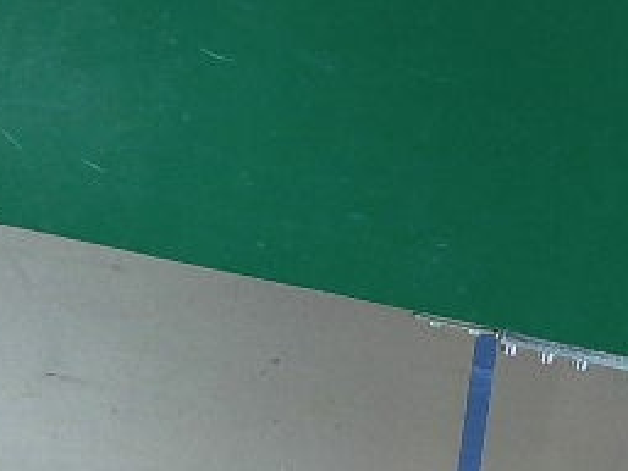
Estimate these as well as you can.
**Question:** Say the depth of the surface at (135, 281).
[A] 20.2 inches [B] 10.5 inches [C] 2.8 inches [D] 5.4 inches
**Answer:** [A]

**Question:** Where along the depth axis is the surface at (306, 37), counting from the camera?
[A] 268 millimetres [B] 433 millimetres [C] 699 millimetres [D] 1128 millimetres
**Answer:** [B]

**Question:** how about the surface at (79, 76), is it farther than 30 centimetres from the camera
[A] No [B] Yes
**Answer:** [B]

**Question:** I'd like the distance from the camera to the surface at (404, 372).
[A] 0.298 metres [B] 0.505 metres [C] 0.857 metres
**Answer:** [B]

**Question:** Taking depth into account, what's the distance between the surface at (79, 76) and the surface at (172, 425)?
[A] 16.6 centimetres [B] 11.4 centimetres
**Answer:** [A]

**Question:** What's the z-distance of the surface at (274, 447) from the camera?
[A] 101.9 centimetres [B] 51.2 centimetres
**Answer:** [B]

